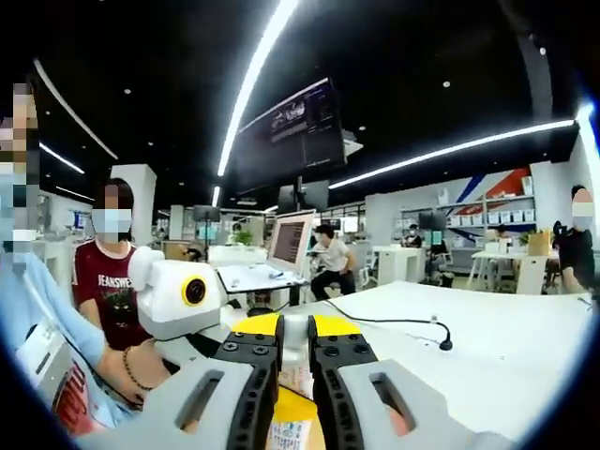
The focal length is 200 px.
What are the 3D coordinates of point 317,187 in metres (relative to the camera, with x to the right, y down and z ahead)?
(0.210, -0.390, 2.075)

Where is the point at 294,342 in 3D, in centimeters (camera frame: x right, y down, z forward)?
(-0.2, 6.9, 10.1)

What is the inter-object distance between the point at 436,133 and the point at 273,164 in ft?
11.262

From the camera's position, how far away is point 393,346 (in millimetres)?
374

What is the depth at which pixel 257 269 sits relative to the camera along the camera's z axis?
823 millimetres

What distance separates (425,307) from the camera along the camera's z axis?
1.905 feet

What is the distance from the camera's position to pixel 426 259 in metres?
3.492

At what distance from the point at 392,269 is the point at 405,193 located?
2.865 meters

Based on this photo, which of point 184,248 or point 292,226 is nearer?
point 292,226

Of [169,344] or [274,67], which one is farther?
[274,67]

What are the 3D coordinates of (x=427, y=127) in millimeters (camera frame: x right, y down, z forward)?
(2199, -1647, 2505)

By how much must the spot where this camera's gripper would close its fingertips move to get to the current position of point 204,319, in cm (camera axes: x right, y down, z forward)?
(-9.8, 3.3, 2.8)

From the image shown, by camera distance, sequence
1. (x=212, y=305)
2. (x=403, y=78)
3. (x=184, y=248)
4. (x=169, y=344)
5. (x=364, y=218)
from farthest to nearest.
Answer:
(x=364, y=218), (x=184, y=248), (x=403, y=78), (x=212, y=305), (x=169, y=344)

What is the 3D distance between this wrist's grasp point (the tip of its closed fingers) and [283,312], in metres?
0.574

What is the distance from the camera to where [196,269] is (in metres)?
0.155

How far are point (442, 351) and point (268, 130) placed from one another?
98.0 centimetres

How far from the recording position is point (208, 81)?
1.753 meters

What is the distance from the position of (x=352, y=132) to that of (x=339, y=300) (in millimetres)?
3030

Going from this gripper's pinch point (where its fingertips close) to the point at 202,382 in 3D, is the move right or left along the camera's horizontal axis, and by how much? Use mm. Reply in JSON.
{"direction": "left", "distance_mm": 41}

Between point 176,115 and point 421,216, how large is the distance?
185.07 inches

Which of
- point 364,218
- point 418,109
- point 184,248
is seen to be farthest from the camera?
point 364,218

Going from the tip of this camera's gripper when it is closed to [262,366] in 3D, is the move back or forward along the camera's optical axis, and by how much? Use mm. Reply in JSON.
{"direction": "back", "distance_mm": 71}

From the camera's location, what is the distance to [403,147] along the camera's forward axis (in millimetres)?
3299

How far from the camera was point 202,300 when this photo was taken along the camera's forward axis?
15.5cm

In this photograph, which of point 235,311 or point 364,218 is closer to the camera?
point 235,311

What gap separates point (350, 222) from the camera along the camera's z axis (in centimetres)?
567.7

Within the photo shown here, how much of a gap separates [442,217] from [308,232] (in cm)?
375.6
